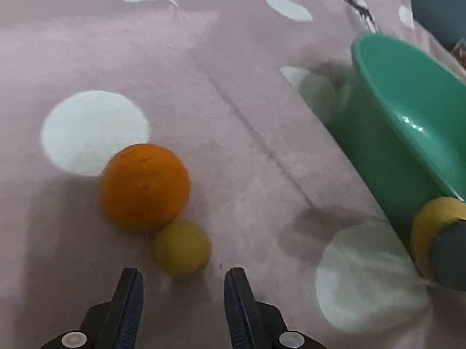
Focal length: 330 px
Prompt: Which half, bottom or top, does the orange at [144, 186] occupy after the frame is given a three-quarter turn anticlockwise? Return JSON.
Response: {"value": "top"}

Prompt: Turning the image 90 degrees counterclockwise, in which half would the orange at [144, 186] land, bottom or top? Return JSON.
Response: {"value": "bottom"}

